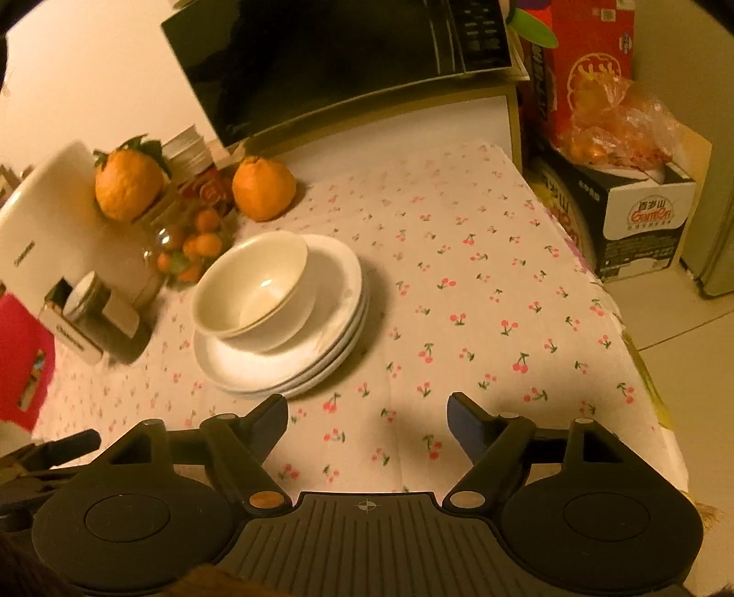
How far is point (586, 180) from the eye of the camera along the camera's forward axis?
476mm

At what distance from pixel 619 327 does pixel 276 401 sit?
258 mm

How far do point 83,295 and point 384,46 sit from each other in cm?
47.8

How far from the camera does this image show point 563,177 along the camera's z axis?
0.560m

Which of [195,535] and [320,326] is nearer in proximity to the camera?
[195,535]

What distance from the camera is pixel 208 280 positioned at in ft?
0.944

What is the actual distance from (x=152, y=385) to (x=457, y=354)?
1.091ft

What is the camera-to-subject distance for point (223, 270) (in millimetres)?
296

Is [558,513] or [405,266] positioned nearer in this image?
[558,513]

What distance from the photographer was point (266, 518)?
0.051 m

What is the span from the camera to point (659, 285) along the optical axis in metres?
0.533

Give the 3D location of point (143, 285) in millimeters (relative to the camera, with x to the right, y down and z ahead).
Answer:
(-334, -46, 429)

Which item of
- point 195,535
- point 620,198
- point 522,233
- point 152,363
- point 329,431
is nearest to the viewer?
point 195,535

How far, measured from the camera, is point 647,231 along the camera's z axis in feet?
1.553

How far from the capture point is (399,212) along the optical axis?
39.5 cm

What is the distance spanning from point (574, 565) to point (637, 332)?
0.666 meters

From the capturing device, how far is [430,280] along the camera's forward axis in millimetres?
313

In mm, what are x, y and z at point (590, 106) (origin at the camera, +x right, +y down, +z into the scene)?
(410, -387, 442)

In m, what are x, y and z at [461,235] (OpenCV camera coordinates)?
(0.098, -0.085, 0.343)

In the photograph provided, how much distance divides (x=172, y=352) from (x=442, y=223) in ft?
1.140

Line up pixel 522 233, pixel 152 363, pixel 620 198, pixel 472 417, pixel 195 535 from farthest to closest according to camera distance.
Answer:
pixel 620 198
pixel 152 363
pixel 522 233
pixel 472 417
pixel 195 535

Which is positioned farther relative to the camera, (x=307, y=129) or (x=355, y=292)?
(x=307, y=129)

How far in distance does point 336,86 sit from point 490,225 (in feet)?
0.893
